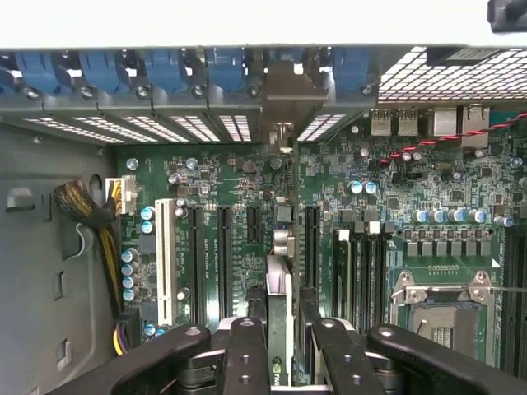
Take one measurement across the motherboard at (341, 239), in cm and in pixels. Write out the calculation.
True span ≈ 27.6 cm
Edges: (121, 234), (507, 244)
Apparent span = √((507 − 121)² + (244 − 234)²) = 386 px
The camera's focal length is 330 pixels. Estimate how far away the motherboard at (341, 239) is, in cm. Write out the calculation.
Distance = focal length × true span / apparent span = 330 × 27.6 / 386 = 23.6 cm
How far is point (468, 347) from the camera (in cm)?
23.3
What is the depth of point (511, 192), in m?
0.23
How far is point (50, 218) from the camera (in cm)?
16.4
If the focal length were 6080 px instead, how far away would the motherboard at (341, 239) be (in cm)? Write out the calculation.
Distance = focal length × true span / apparent span = 6080 × 27.6 / 386 = 434.7 cm
